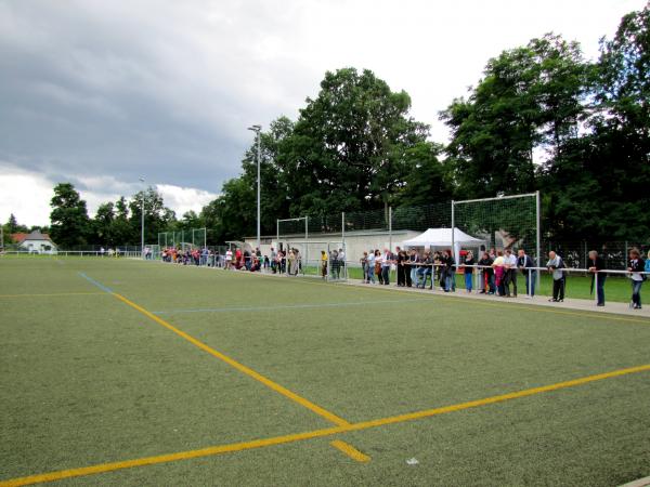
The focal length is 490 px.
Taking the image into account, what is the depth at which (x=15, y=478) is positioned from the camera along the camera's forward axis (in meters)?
3.15

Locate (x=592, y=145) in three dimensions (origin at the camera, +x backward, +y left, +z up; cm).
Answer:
(-2950, -1602, 588)

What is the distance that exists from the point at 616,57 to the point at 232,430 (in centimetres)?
3501

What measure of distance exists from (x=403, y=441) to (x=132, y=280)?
69.5ft

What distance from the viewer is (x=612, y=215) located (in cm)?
2698

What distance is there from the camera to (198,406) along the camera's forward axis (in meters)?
4.63

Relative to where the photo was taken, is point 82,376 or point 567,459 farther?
point 82,376

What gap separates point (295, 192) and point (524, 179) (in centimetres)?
3083

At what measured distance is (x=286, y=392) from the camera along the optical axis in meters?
5.11

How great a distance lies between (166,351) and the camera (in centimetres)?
721

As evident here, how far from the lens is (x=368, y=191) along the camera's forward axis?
53.3 m

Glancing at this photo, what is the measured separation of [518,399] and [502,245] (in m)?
14.4

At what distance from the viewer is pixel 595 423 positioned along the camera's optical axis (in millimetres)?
4152

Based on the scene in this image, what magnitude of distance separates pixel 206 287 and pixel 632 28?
2974cm

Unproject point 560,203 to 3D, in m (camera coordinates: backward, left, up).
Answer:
(-27.48, -13.17, 2.21)

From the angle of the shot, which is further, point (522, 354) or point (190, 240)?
point (190, 240)

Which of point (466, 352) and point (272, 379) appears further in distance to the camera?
point (466, 352)

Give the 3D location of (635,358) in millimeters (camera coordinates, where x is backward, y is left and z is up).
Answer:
(-6777, -4277, -1590)

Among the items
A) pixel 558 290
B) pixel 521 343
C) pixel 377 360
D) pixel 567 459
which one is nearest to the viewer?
pixel 567 459

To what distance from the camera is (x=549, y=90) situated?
1156 inches

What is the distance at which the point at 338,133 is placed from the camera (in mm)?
52406

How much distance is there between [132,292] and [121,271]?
16.7m

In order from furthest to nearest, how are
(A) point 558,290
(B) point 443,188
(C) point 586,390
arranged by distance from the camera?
(B) point 443,188, (A) point 558,290, (C) point 586,390
